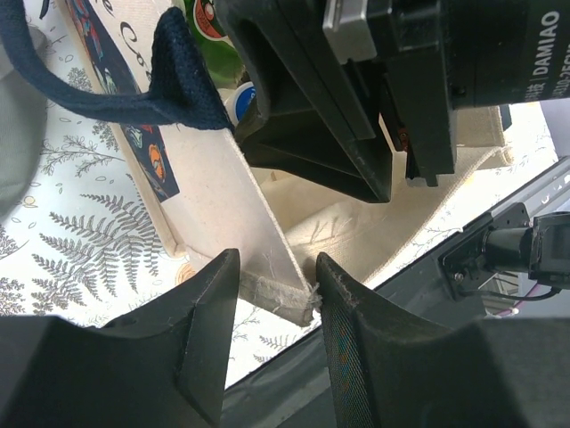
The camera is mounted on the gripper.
- Next: the point at [283, 270] or the point at [344, 289], which is closer to the camera?
- the point at [344, 289]
- What is the true 3D distance from the point at [344, 289] to the point at [468, 21]? (Unit: centimeters)
- about 7.0cm
- The point at [375, 185]: less than 6cm from camera? Write 1 for yes and 0 for no.
- 0
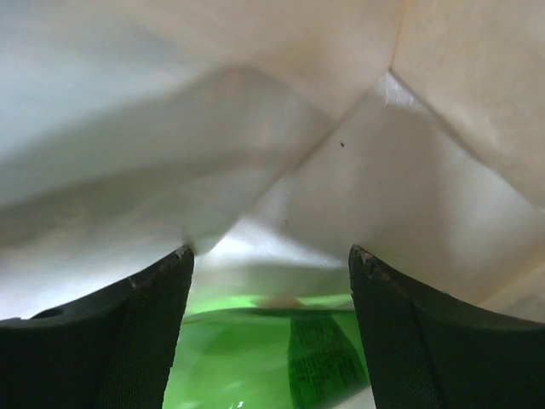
- Next: the point at [297, 51] or the point at [63, 380], which is closer to the camera?
- the point at [63, 380]
- What is the true 3D distance from the point at [301, 32] to the point at [456, 234]? (Unit: centimeters)
- about 10.1cm
- The point at [98, 356]: less than 3cm from camera? Write 1 for yes and 0 for no.
- 0
